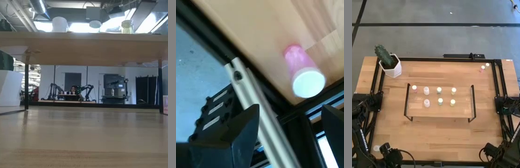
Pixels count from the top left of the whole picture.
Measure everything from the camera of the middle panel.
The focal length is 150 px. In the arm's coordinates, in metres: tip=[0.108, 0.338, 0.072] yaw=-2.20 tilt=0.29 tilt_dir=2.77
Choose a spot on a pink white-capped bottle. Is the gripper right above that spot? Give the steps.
Pink white-capped bottle: pixel (299, 70)
Going straight down, the gripper lands at: (282, 59)
Error right in the image ~ 0.009 m
Error up in the image ~ 0.016 m (measured parallel to the ground, though from here the point appears below the landing spot)
Image right, in the arm's axes = (cos(yaw), sin(yaw)) = (cos(-2.20), sin(-2.20)) = (-0.589, -0.808)
Image up, in the arm's axes = (-sin(yaw), cos(yaw)) = (0.808, -0.589)
Move = error right * image right + error up * image up = 0.009 * (-0.589, -0.808) + 0.016 * (0.808, -0.589) = (0.008, -0.017) m
Target = tip + move = (0.108, 0.338) + (0.008, -0.017) = (0.116, 0.321) m
Distance to move = sqrt(0.008**2 + (-0.017)**2) = 0.019 m
Lined up (within 0.02 m)? 0.019 < 0.02, so yes
